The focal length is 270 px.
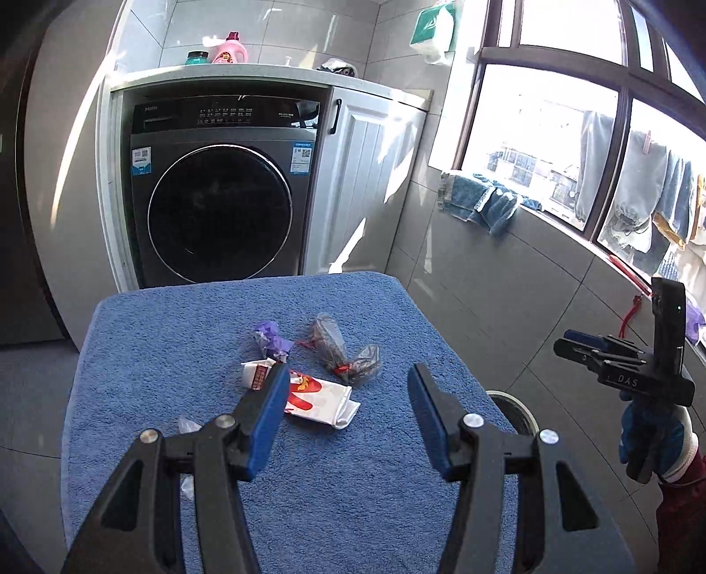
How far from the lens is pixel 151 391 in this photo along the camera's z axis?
0.25m

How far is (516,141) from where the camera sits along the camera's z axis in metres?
0.72

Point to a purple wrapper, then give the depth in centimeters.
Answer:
[272,338], 33.0 centimeters

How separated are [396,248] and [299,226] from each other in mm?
474

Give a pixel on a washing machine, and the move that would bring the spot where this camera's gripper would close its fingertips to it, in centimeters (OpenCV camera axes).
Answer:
[221,194], offset (-38.3, -34.2, 57.8)

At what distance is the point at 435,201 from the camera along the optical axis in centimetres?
93.7

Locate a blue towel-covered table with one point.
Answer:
(309, 486)

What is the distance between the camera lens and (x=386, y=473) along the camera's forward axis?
0.24m

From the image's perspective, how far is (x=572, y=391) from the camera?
52.6cm

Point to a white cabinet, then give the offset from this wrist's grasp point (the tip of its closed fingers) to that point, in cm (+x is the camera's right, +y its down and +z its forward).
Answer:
(366,177), offset (6.6, -48.5, 81.6)

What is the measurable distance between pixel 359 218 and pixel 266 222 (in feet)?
1.27

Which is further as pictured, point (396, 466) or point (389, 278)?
point (389, 278)

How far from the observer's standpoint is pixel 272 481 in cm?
21.6

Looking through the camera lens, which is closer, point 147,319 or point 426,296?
point 147,319

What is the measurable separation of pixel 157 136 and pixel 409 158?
0.91 metres

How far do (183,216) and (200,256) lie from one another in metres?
0.15

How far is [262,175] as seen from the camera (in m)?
0.73

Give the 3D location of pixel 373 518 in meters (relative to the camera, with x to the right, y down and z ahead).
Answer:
(0.024, 0.216, 0.199)

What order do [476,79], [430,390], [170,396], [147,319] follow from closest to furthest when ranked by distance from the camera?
[430,390], [170,396], [147,319], [476,79]

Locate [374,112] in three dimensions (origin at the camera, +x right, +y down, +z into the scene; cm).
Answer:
(8.8, -64.9, 78.9)

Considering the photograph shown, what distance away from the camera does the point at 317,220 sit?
97.1cm
